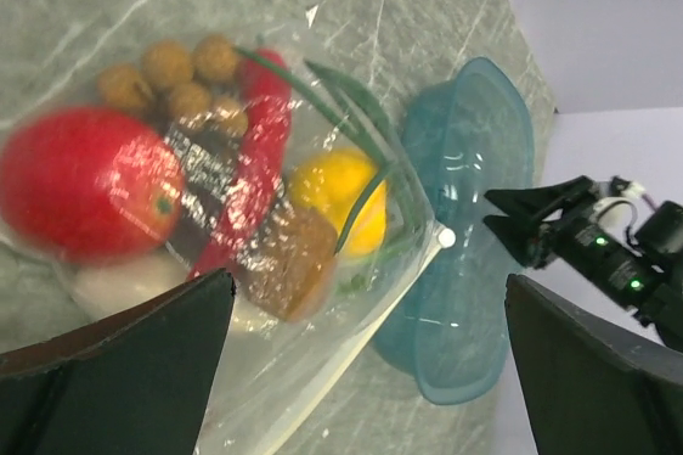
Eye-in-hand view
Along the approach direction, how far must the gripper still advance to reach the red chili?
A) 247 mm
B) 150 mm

B)

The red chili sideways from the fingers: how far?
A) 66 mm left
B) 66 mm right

A)

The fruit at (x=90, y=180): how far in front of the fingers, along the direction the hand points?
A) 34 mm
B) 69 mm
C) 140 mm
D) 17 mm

B)

